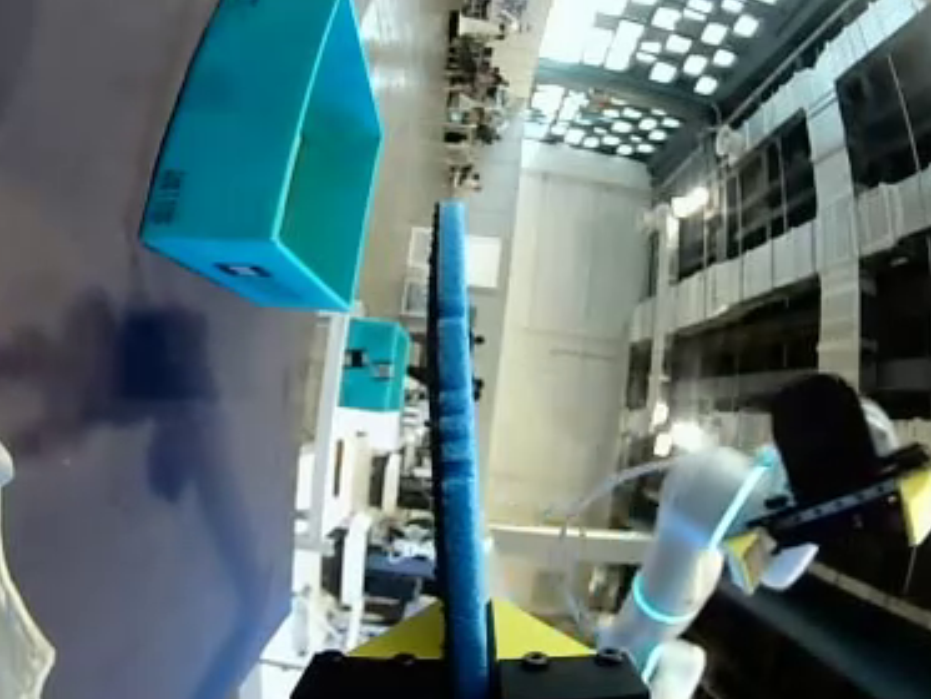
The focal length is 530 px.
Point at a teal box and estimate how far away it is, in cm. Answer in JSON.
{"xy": [375, 343], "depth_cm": 161.7}
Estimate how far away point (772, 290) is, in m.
5.103
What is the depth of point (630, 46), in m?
6.056
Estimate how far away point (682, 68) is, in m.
6.237
